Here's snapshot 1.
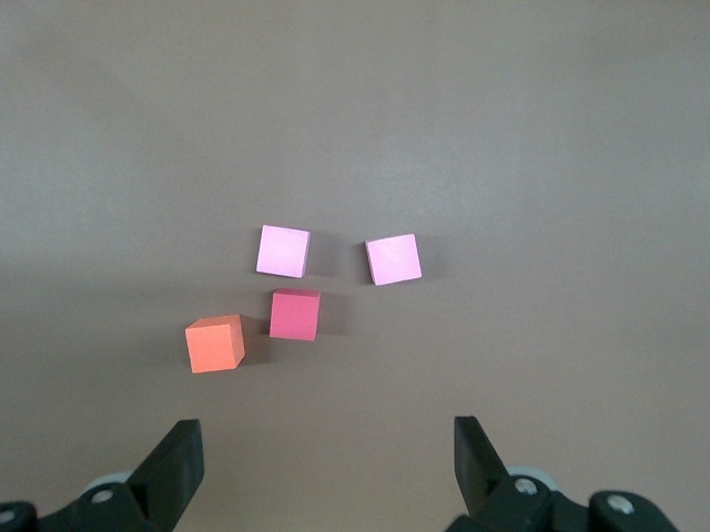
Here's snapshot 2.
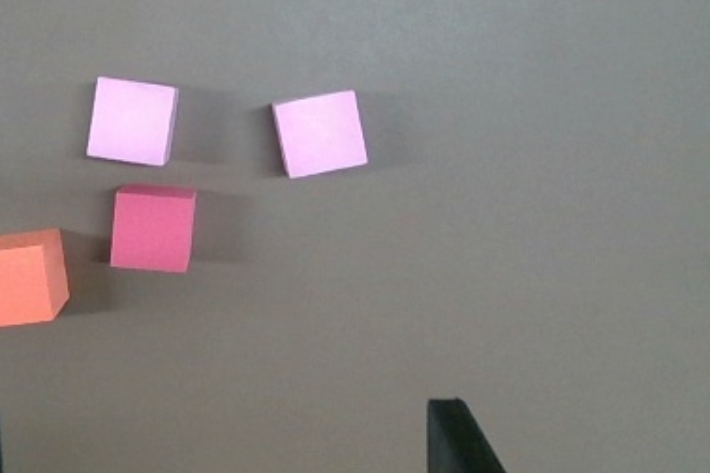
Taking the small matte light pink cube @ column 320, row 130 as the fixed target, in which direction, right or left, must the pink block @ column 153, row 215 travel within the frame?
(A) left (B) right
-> B
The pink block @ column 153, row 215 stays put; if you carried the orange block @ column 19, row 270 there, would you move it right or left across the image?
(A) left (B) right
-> B
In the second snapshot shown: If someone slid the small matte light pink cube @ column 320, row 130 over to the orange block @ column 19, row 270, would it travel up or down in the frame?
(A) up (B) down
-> B
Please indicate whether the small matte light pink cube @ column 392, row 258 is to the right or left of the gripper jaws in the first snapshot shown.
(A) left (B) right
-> B
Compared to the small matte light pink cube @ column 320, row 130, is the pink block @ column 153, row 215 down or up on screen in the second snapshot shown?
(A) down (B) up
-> A
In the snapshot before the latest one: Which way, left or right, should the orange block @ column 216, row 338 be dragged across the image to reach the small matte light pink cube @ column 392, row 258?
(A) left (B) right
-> B
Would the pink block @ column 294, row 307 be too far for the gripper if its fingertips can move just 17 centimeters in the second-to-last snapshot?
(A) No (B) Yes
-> B
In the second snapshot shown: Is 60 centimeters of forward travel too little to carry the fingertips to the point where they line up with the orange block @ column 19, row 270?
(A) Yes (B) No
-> B
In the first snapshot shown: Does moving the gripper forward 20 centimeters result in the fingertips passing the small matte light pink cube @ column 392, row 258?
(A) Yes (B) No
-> B
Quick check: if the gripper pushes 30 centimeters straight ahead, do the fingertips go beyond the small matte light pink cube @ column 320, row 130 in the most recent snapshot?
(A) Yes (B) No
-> B
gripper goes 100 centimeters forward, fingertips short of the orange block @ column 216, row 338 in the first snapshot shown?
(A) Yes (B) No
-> B
